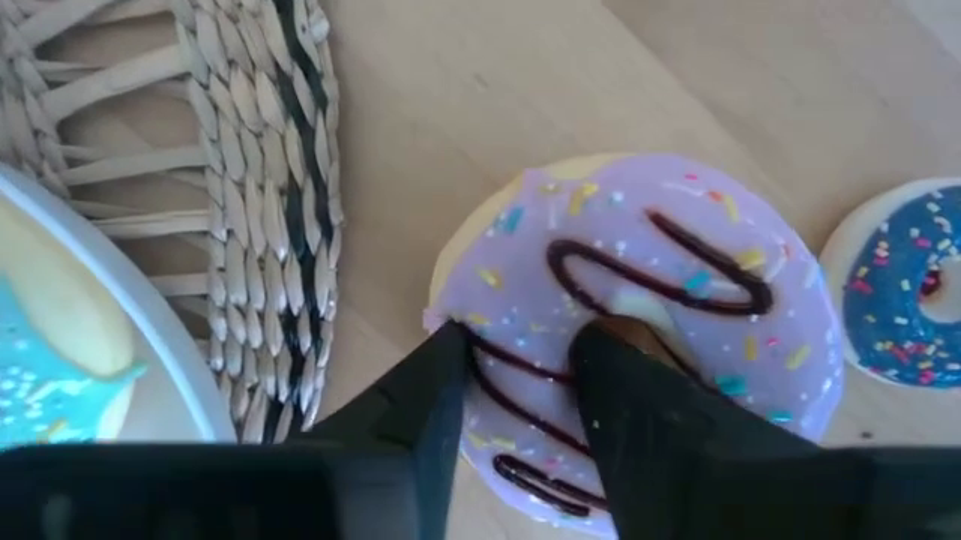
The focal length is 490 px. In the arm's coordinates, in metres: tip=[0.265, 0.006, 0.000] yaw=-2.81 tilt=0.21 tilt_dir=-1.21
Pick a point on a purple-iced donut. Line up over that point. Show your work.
Purple-iced donut: at (646, 300)
Going straight down, the gripper lands at: (526, 350)
Offset right in the image: about 0.021 m
Offset up in the image: about 0.015 m
Image right, in the arm's axes = (cos(yaw), sin(yaw)) = (cos(-2.81), sin(-2.81)) = (-0.946, -0.326)
Image up, in the arm's axes = (-sin(yaw), cos(yaw)) = (0.326, -0.946)
Move = offset right * image right + offset up * image up = 0.021 * (-0.946, -0.326) + 0.015 * (0.326, -0.946) = (-0.015, -0.021) m
Target = tip + move = (0.265, 0.006) + (-0.015, -0.021) = (0.250, -0.015) m
Length of the move = sqrt((-0.015)^2 + (-0.021)^2) = 0.026 m
Lined up already (within 0.02 m)? 0.026 >= 0.02, so no
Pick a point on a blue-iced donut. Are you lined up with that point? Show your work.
Blue-iced donut: at (916, 285)
Going straight down, the gripper lands at: (526, 350)
Offset right in the image: about 0.087 m
Offset up in the image: about 0.014 m
Image right, in the arm's axes = (cos(yaw), sin(yaw)) = (cos(-2.81), sin(-2.81)) = (-0.946, -0.326)
Image up, in the arm's axes = (-sin(yaw), cos(yaw)) = (0.326, -0.946)
Move = offset right * image right + offset up * image up = 0.087 * (-0.946, -0.326) + 0.014 * (0.326, -0.946) = (-0.078, -0.042) m
Target = tip + move = (0.265, 0.006) + (-0.078, -0.042) = (0.187, -0.036) m
Length of the move = sqrt((-0.078)^2 + (-0.042)^2) = 0.089 m
Lined up (within 0.02 m)? 0.089 >= 0.02, so no
